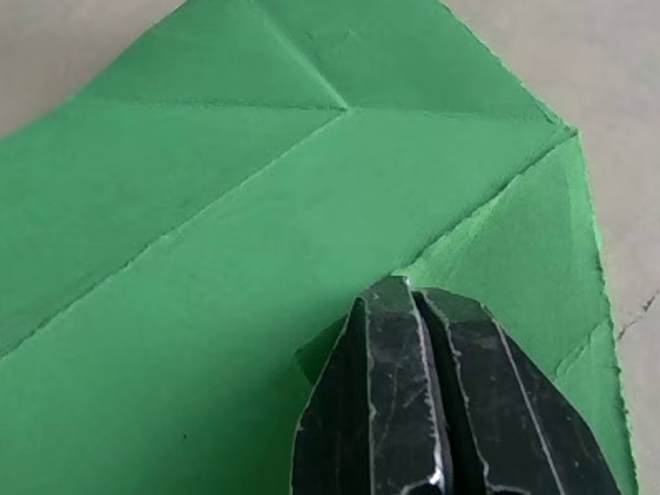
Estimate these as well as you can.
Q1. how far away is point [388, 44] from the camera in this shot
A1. 13.9 centimetres

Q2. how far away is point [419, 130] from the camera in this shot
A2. 12.6 centimetres

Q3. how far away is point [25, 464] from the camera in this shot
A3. 9.8 centimetres

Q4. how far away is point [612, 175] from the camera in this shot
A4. 11.5 centimetres

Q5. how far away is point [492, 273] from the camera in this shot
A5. 10.7 centimetres

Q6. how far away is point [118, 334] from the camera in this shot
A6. 10.6 centimetres

